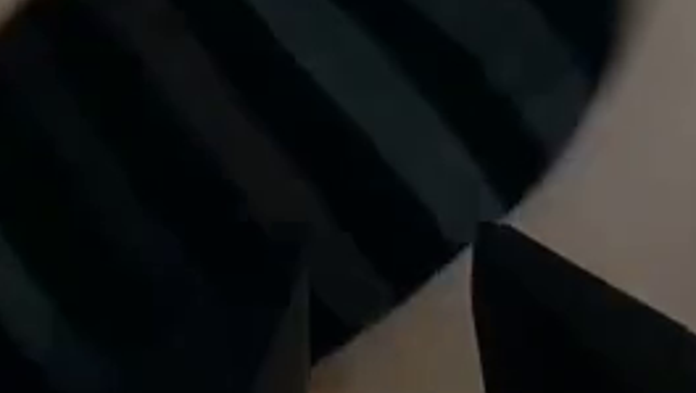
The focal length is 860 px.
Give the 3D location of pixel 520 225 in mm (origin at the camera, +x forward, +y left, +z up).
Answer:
(131, -26, -4)

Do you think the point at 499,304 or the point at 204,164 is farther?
the point at 204,164

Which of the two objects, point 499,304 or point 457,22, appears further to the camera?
point 457,22

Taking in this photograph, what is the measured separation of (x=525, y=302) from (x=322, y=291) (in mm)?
45

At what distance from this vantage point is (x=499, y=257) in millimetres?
96

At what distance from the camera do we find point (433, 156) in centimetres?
13.0

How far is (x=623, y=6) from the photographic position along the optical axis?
0.440ft

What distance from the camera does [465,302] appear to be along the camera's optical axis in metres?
0.130

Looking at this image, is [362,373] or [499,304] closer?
[499,304]

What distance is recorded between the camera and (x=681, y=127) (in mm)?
134

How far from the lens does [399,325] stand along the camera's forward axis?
12.8 centimetres

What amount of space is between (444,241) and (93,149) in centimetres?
5.4

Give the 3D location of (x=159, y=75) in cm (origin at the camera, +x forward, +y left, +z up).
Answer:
(12.8, 2.9, 1.9)

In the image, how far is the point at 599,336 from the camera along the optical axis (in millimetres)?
76

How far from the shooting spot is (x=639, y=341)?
75mm

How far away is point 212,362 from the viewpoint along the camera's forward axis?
70 millimetres

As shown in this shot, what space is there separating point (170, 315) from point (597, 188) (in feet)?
0.218

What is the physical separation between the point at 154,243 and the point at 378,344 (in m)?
0.036

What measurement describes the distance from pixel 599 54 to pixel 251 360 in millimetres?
86

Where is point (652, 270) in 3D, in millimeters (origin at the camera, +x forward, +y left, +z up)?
(132, -46, -11)

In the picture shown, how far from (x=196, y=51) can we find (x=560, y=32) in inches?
2.23
